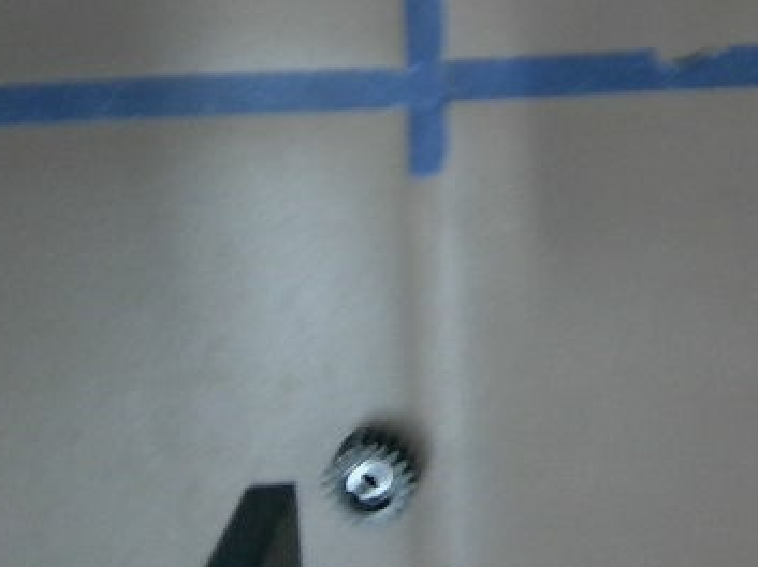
| the small black toothed bearing gear width (real) | 23 mm. |
